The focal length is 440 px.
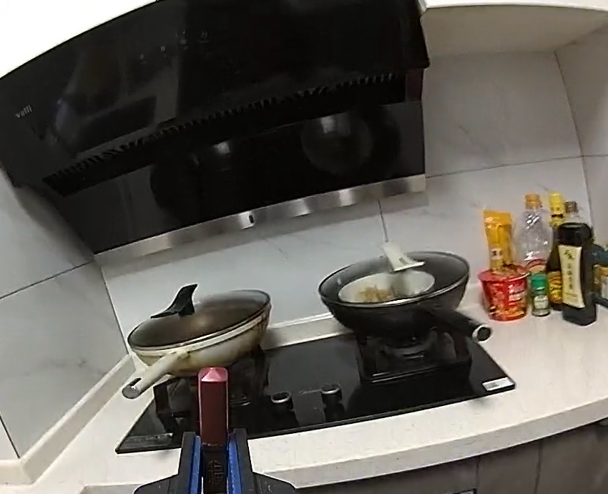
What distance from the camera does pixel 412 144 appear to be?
1.003 metres

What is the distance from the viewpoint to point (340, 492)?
2.042 feet

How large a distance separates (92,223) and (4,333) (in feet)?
1.315

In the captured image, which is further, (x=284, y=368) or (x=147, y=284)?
(x=147, y=284)

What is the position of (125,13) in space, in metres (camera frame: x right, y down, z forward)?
(-0.294, -0.446, 0.692)

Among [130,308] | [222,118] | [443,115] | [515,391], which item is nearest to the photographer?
[515,391]

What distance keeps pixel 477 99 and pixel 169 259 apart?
0.958 meters

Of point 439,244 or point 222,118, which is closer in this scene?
point 222,118

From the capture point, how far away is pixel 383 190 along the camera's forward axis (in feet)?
3.543

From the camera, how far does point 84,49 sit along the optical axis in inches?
27.94

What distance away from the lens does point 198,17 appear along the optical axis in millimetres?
709

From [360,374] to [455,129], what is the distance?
691mm

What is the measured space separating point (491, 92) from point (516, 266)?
1.534 ft

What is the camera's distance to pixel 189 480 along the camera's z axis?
0.282 ft

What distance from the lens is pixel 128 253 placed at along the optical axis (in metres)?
1.116

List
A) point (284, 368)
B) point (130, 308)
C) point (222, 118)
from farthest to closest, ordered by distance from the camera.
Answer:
point (130, 308), point (284, 368), point (222, 118)

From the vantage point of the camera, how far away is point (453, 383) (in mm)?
754

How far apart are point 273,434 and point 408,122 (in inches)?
28.21

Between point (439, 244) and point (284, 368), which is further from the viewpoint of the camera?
point (439, 244)

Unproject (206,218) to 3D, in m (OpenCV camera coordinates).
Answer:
(-0.237, -0.074, 1.078)

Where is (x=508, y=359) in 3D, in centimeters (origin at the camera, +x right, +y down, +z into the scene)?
(41.8, 19.9, 80.6)

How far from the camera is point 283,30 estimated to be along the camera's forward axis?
735mm

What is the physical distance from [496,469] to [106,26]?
101.9 cm
